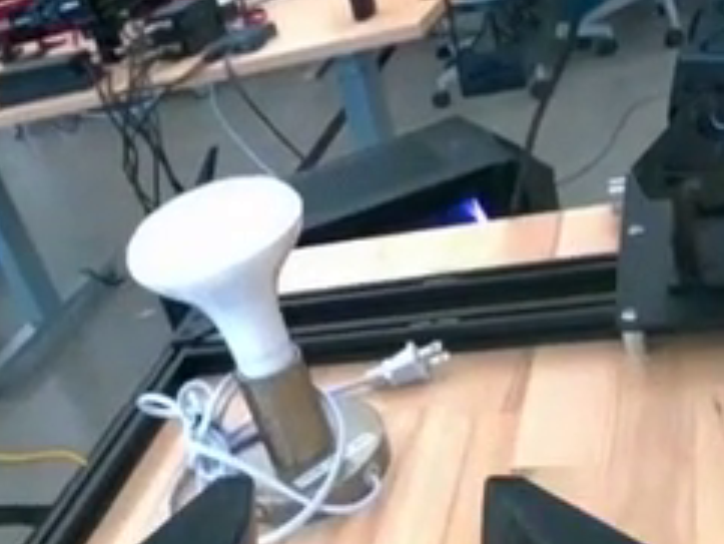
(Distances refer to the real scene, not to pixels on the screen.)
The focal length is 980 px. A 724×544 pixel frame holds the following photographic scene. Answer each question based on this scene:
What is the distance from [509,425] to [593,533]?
47.4 centimetres

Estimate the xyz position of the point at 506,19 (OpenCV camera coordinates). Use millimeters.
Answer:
(284, -502, 2032)

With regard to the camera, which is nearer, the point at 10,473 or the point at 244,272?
the point at 244,272

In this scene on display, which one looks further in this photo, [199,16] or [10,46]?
[10,46]

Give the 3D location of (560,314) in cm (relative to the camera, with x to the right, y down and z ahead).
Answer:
(12.2, 2.7, 61.6)

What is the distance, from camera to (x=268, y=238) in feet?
1.557

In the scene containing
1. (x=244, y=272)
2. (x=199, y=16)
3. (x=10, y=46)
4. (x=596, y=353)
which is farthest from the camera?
(x=10, y=46)

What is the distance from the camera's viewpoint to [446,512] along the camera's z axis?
0.503 meters

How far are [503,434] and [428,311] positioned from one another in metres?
0.149

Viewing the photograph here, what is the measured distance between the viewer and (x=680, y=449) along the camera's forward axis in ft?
1.642

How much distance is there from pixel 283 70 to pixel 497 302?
4.087 feet

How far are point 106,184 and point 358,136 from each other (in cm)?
197.8

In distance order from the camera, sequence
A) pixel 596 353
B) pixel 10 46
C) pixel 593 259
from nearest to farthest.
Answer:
pixel 596 353 < pixel 593 259 < pixel 10 46

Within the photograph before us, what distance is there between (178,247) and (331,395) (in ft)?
0.529

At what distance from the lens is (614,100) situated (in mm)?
3327

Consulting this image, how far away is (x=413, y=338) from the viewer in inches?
25.45

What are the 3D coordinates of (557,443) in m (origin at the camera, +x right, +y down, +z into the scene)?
(0.105, 0.093, 0.530)

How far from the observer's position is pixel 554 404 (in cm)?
56.1

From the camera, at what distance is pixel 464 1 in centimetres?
205.1

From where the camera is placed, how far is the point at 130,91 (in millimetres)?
1960

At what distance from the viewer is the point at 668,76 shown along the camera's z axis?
3.350 meters

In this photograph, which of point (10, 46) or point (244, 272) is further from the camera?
point (10, 46)

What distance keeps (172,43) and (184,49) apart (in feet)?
0.097
